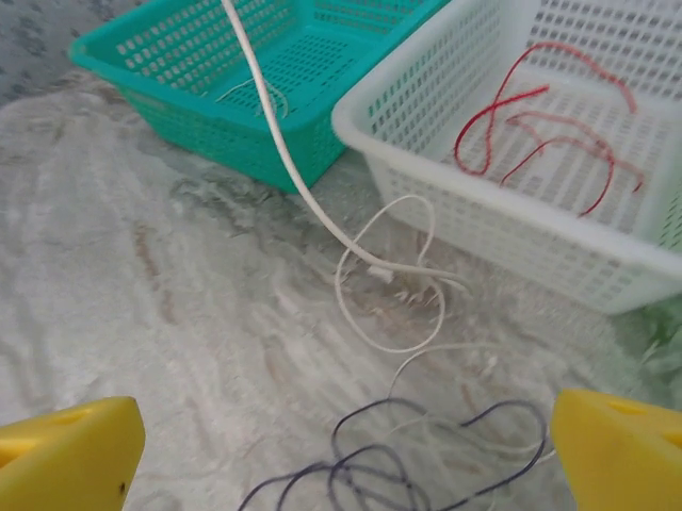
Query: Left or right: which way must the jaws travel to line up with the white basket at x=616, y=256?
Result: right
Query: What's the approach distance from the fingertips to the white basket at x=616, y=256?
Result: approximately 11.2 centimetres
